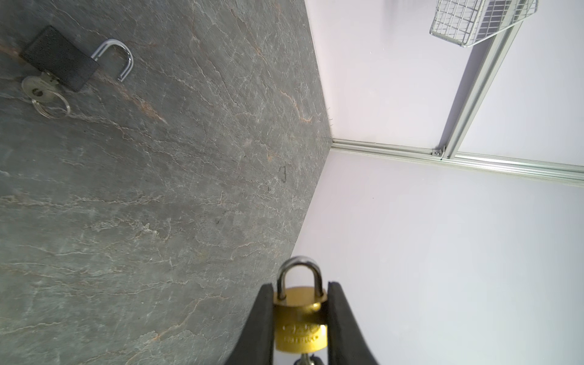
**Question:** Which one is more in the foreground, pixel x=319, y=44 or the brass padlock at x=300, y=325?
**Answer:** For pixel x=319, y=44 versus the brass padlock at x=300, y=325, closer to the camera is the brass padlock at x=300, y=325.

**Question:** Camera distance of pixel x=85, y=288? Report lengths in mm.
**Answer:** Along the camera's viewing axis, pixel x=85, y=288 is 197 millimetres out.

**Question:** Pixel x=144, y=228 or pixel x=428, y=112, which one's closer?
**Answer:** Measured from the camera, the closer of pixel x=428, y=112 and pixel x=144, y=228 is pixel x=144, y=228.

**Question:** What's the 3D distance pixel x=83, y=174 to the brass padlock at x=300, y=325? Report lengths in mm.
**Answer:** The vector from pixel x=83, y=174 to the brass padlock at x=300, y=325 has a length of 226 millimetres.

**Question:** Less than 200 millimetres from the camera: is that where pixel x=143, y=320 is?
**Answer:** no

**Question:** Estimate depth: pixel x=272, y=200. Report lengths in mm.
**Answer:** The z-distance from the camera to pixel x=272, y=200 is 478 millimetres.

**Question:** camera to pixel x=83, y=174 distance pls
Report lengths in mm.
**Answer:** The image puts pixel x=83, y=174 at a depth of 181 millimetres.

